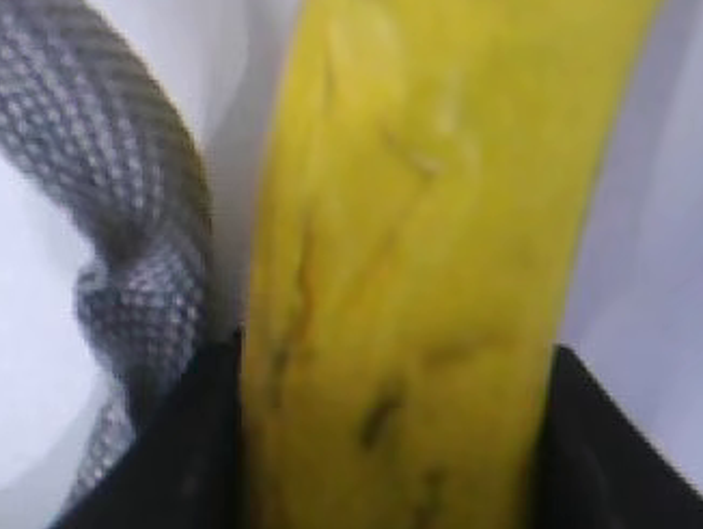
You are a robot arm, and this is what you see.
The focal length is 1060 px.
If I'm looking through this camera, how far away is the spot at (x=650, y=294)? about 13.5 centimeters
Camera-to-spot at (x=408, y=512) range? about 9.3 centimeters
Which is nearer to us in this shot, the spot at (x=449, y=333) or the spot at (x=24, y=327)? the spot at (x=449, y=333)
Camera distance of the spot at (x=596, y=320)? about 13.7 centimeters
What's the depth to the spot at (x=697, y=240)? about 13.3 centimeters
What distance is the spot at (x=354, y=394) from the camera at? about 9.1 centimeters
